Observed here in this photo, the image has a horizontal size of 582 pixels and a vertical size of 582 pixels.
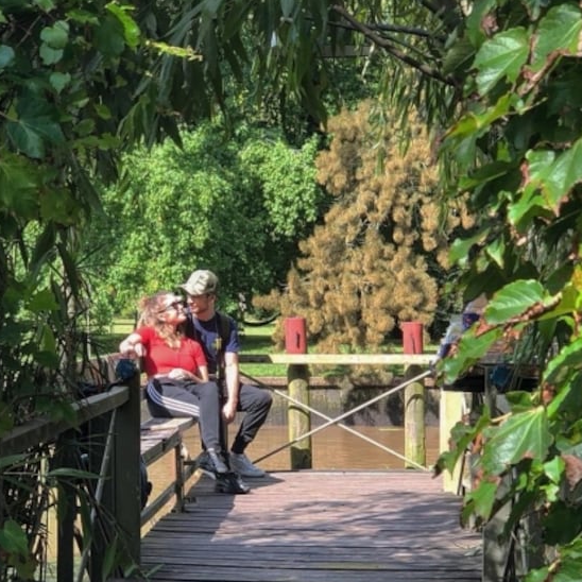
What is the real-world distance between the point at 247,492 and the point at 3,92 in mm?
6153

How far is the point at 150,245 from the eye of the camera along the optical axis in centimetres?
2215

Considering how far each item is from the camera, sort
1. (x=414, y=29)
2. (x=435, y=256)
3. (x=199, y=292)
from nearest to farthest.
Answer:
(x=414, y=29)
(x=199, y=292)
(x=435, y=256)

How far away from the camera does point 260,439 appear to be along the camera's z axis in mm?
20344

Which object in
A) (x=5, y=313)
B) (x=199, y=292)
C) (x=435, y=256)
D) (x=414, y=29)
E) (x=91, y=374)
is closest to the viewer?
(x=5, y=313)

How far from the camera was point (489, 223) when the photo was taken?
2.12 m

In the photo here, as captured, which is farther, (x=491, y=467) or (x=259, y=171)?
(x=259, y=171)

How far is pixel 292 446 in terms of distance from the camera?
11615 millimetres

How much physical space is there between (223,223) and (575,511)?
69.2ft

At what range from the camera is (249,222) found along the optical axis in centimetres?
2335

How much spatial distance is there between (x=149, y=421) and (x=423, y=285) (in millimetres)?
13837

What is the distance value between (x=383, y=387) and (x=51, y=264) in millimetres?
18138

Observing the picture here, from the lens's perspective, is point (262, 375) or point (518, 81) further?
point (262, 375)

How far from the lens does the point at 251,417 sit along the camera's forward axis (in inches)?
330

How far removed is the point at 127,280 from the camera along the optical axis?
71.3ft

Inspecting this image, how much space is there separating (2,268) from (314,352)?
18932 mm

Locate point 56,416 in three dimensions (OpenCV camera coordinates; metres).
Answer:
(-0.46, 0.25, 2.68)

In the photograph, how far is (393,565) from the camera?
5.93 meters

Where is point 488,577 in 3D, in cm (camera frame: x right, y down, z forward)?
(77, 112, 532)

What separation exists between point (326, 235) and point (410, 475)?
488 inches

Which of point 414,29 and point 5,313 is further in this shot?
point 414,29

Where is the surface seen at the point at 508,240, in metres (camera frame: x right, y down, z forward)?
(0.33, -0.08, 2.07)

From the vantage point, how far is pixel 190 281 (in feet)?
25.3
